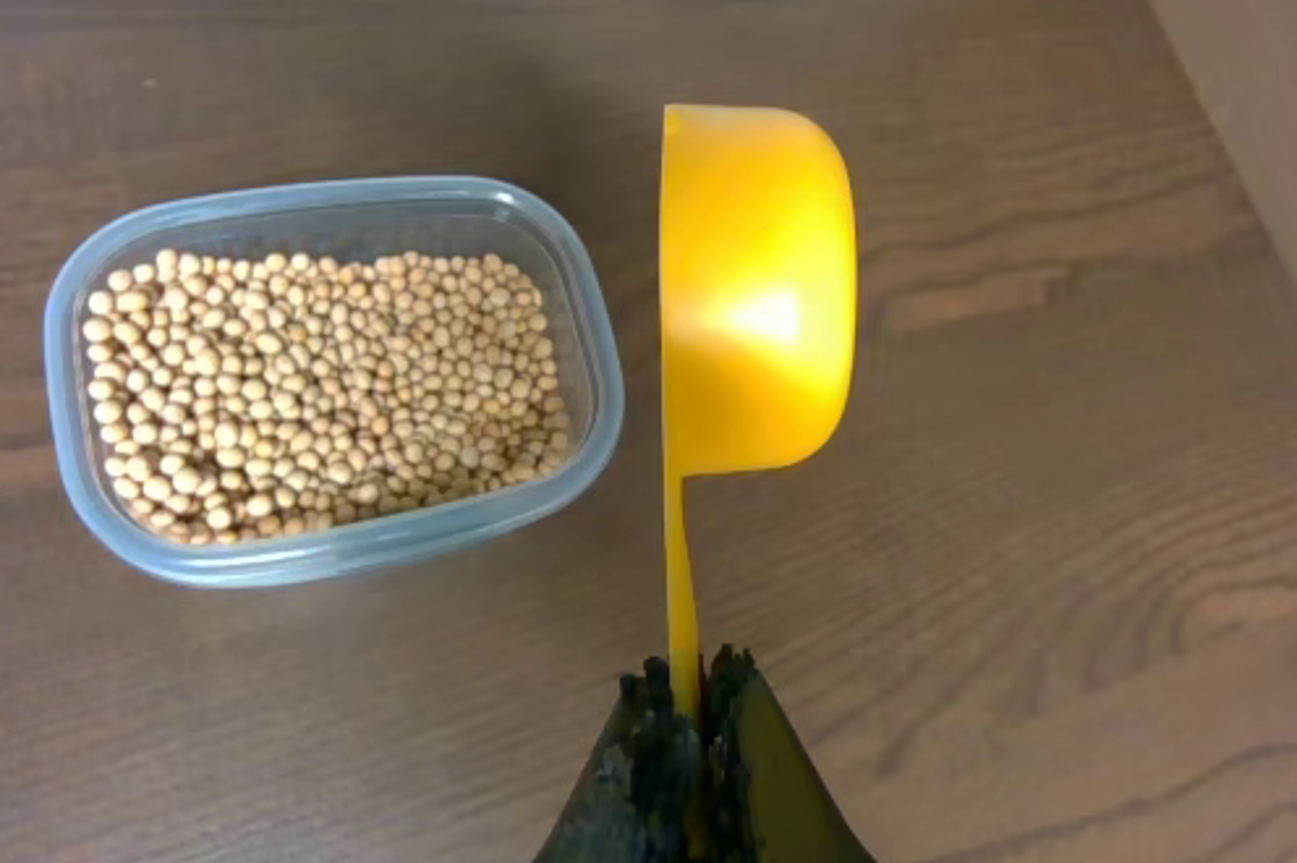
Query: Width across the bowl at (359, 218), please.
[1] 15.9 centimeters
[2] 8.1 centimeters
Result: [1] 15.9 centimeters
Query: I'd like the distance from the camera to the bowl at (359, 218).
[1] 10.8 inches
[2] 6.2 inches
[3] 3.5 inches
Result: [1] 10.8 inches
